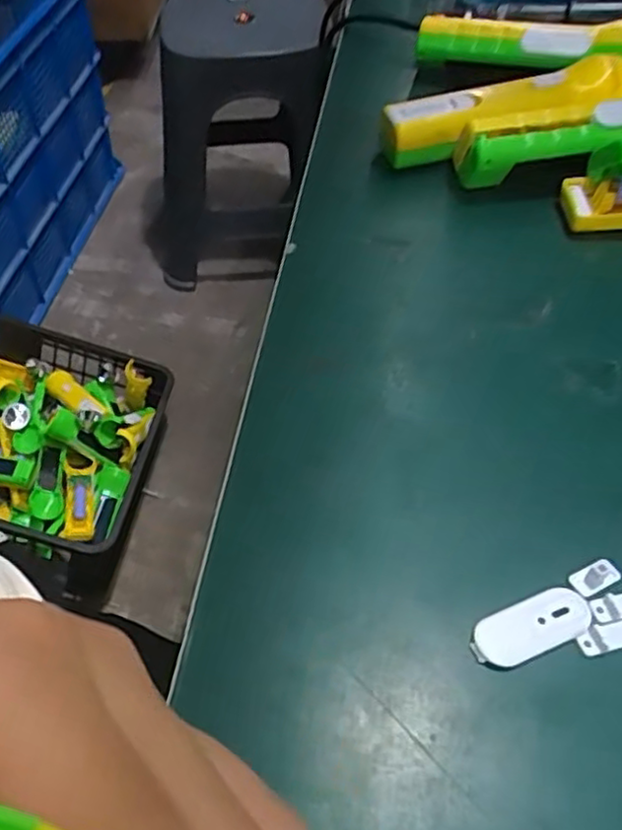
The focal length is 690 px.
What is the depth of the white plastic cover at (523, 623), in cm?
27.2
